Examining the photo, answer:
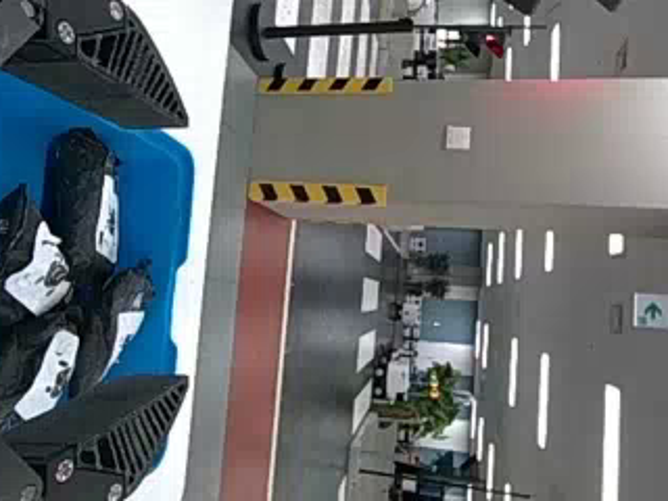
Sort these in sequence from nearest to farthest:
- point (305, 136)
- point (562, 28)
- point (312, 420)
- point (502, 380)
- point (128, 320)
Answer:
point (128, 320)
point (305, 136)
point (312, 420)
point (562, 28)
point (502, 380)

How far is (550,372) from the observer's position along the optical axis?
19.719ft

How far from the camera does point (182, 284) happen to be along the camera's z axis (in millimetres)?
614

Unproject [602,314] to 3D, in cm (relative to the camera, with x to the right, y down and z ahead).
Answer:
(257.8, 61.3, 423.5)

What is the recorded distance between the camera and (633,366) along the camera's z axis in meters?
3.528

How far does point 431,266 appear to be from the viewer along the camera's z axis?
10925mm

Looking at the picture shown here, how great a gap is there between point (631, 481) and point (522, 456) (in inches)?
160.88

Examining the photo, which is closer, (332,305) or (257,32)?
(257,32)

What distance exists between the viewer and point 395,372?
9.074 meters

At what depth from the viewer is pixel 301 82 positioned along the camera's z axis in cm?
263.4

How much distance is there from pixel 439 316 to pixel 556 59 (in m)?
6.305

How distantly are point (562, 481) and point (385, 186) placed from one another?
15.519ft

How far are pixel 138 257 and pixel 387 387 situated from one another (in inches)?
355.78

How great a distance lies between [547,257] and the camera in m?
6.281

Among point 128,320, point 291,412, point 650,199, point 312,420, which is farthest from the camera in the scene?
point 312,420

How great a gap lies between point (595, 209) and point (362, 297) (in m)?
5.004

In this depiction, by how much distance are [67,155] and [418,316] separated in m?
10.888

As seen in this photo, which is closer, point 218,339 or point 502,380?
point 218,339

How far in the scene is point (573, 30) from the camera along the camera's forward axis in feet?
18.197

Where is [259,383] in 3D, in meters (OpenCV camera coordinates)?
(-0.496, 0.895, 3.079)

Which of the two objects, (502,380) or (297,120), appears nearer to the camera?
(297,120)

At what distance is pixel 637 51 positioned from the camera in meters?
3.696

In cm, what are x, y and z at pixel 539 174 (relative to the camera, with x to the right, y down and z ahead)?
(105.0, -38.9, 226.5)
